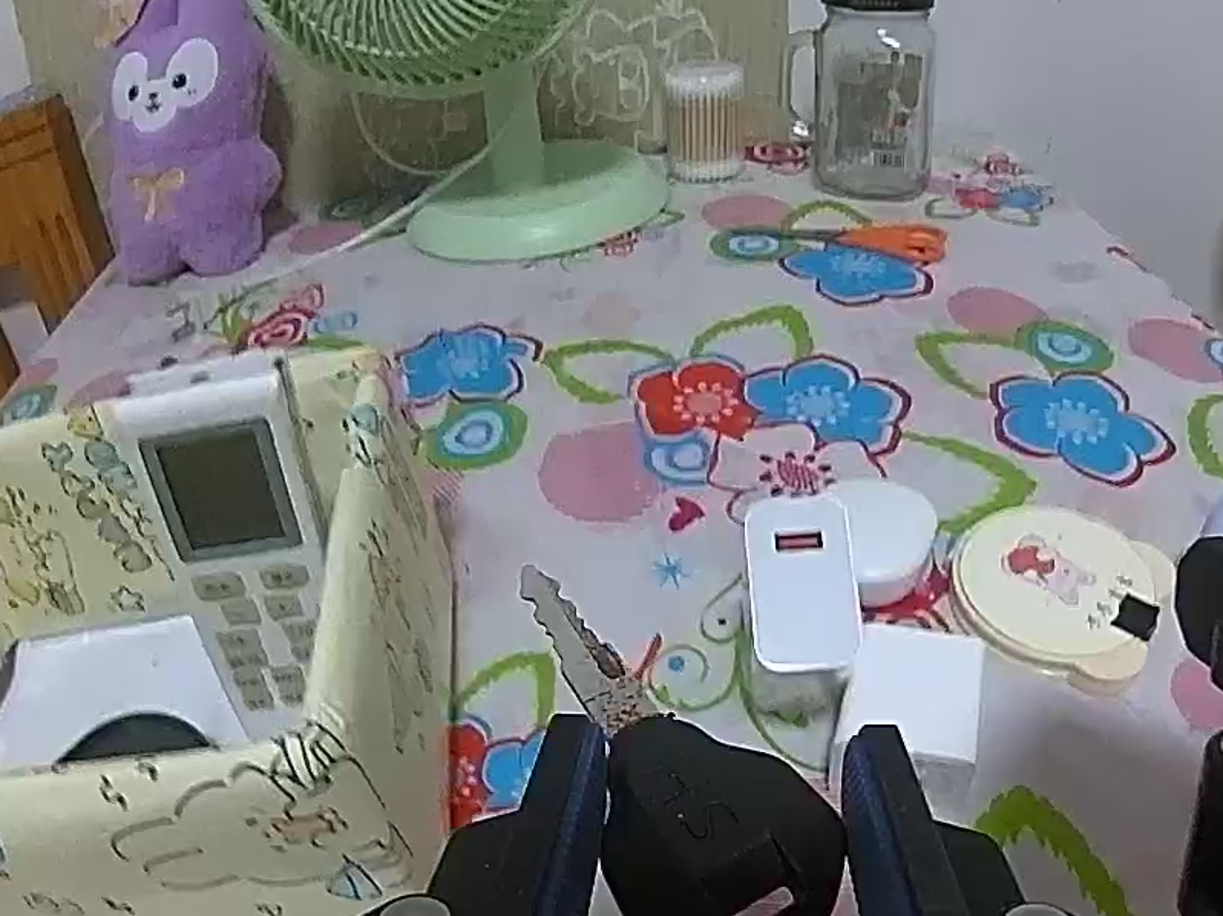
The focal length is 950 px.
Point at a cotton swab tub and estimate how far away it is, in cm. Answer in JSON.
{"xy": [701, 120], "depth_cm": 60.7}
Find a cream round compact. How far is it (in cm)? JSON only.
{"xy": [1058, 593], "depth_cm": 30.0}
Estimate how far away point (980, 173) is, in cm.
63.1
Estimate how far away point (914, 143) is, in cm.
56.8
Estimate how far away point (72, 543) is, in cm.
27.3
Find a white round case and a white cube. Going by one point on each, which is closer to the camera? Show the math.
White round case: at (891, 539), depth ≈ 31.3 cm
White cube: at (912, 693), depth ≈ 25.4 cm
Depths: 25.4 < 31.3
Closer: white cube
